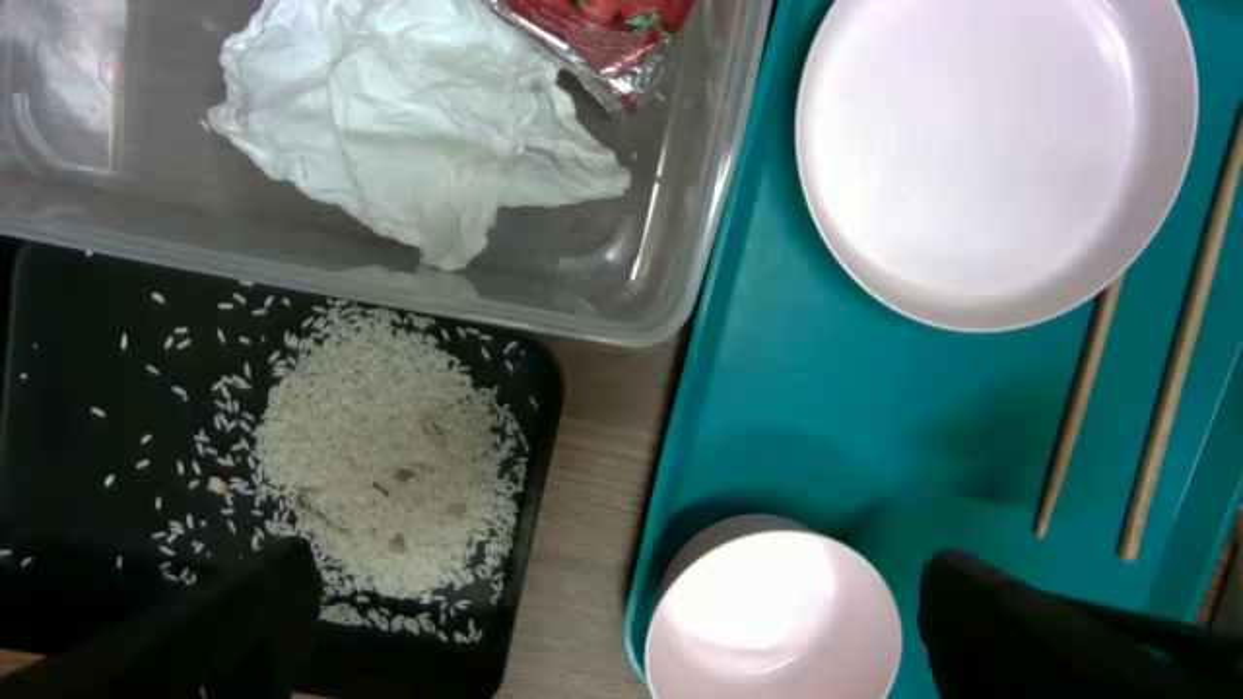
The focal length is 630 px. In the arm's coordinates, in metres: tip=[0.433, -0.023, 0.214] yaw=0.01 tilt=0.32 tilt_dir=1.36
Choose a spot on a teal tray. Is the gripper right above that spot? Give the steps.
Teal tray: pixel (865, 424)
Spot straight below the gripper: (589, 357)
Gap right in the image ≈ 0.142 m
Gap up in the image ≈ -0.034 m
Image right, in the arm's axes = (cos(yaw), sin(yaw)) = (cos(0.01), sin(0.01)) = (1.000, 0.010)
Image up, in the arm's axes = (-sin(yaw), cos(yaw)) = (-0.010, 1.000)
Move = gap right × image right + gap up × image up = 0.142 × (1.000, 0.010) + (-0.034) × (-0.010, 1.000) = (0.142, -0.033) m
Goal = tip + move = (0.433, -0.023) + (0.142, -0.033) = (0.575, -0.056) m
Length of the move = √(0.142² + (-0.033)²) = 0.146 m
Lined up (within 0.02 m)? 0.146 ≥ 0.02, so no
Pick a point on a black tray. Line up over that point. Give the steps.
Black tray: pixel (74, 525)
Spot straight below the gripper: (589, 357)
Gap right in the image ≈ -0.254 m
Gap up in the image ≈ -0.083 m
Image right, in the arm's axes = (cos(yaw), sin(yaw)) = (cos(0.01), sin(0.01)) = (1.000, 0.010)
Image up, in the arm's axes = (-sin(yaw), cos(yaw)) = (-0.010, 1.000)
Move = gap right × image right + gap up × image up = -0.254 × (1.000, 0.010) + (-0.083) × (-0.010, 1.000) = (-0.253, -0.086) m
Goal = tip + move = (0.433, -0.023) + (-0.253, -0.086) = (0.180, -0.109) m
Length of the move = √((-0.253)² + (-0.086)²) = 0.267 m
Lined up before moving (within 0.02 m)? 0.267 ≥ 0.02, so no
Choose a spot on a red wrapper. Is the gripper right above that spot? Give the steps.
Red wrapper: pixel (606, 35)
Spot straight below the gripper: (589, 357)
Gap right in the image ≈ 0.006 m
Gap up in the image ≈ 0.138 m
Image right, in the arm's axes = (cos(yaw), sin(yaw)) = (cos(0.01), sin(0.01)) = (1.000, 0.010)
Image up, in the arm's axes = (-sin(yaw), cos(yaw)) = (-0.010, 1.000)
Move = gap right × image right + gap up × image up = 0.006 × (1.000, 0.010) + 0.138 × (-0.010, 1.000) = (0.005, 0.138) m
Goal = tip + move = (0.433, -0.023) + (0.005, 0.138) = (0.438, 0.115) m
Length of the move = √(0.005² + 0.138²) = 0.138 m
Lined up (within 0.02 m)? 0.138 ≥ 0.02, so no
